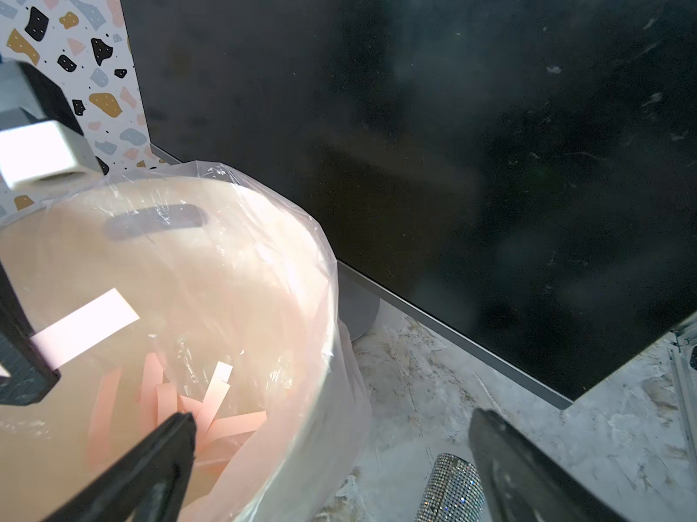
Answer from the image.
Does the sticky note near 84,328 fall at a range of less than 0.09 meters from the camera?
No.
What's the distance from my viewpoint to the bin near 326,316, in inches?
Roughly 6.8 inches from the viewpoint.
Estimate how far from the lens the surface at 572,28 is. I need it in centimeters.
The depth is 16.4 centimeters.
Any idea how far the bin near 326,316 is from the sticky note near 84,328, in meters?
About 0.128 meters.
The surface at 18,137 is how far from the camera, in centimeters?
12.2 centimeters from the camera.
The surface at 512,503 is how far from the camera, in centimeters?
I'd estimate 8.2 centimeters.
